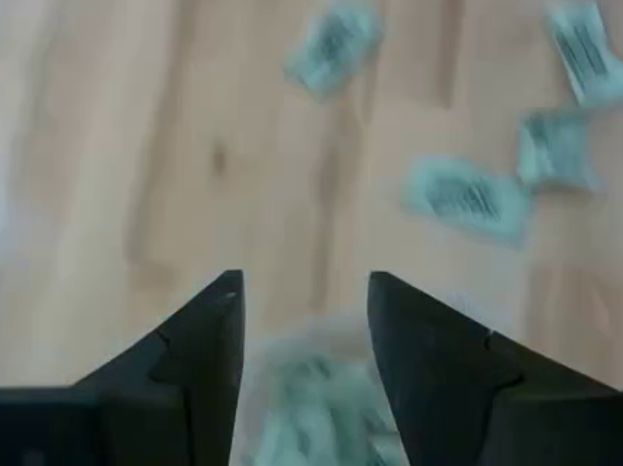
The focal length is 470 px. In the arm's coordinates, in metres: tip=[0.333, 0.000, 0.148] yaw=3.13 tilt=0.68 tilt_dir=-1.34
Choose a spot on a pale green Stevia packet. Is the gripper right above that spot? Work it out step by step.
Pale green Stevia packet: pixel (600, 75)
Spot straight below the gripper: (338, 328)
Error right in the image ~ 0.140 m
Error up in the image ~ 0.122 m
Image right, in the arm's axes = (cos(yaw), sin(yaw)) = (cos(3.13), sin(3.13)) = (-1.000, 0.012)
Image up, in the arm's axes = (-sin(yaw), cos(yaw)) = (-0.012, -1.000)
Move = error right * image right + error up * image up = 0.140 * (-1.000, 0.012) + 0.122 * (-0.012, -1.000) = (-0.141, -0.120) m
Target = tip + move = (0.333, 0.000) + (-0.141, -0.120) = (0.192, -0.120) m
Distance to move = sqrt((-0.141)**2 + (-0.120)**2) = 0.185 m
Lined up (within 0.02 m)? 0.185 >= 0.02, so no
